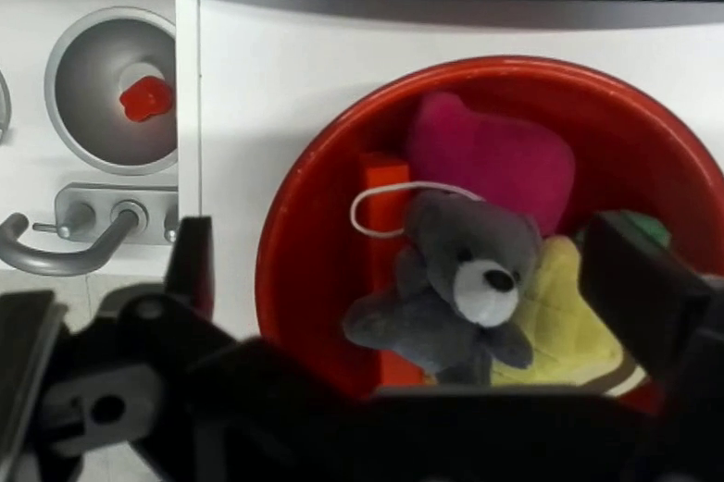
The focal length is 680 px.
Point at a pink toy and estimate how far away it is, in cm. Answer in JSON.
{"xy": [487, 153], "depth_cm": 23.0}
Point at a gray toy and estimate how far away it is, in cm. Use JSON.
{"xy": [433, 319], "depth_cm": 21.1}
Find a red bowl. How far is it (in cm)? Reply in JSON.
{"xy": [647, 171], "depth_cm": 23.4}
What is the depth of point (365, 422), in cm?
8.0
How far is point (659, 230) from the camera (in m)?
0.240
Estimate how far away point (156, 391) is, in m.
0.113
